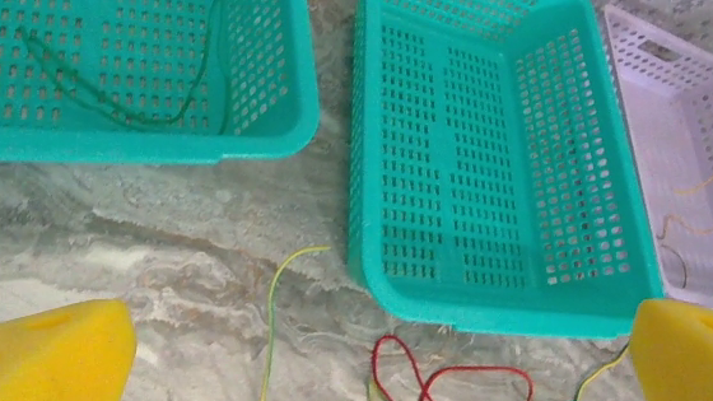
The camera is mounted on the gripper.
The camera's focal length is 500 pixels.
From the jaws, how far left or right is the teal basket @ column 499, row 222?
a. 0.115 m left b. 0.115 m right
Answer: b
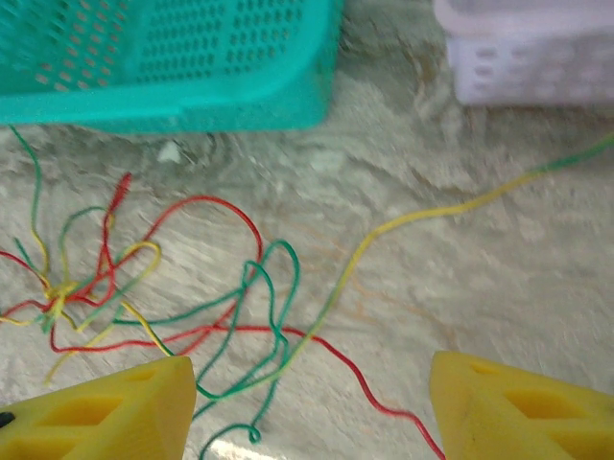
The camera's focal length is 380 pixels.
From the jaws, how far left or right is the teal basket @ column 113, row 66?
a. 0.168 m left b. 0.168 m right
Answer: a
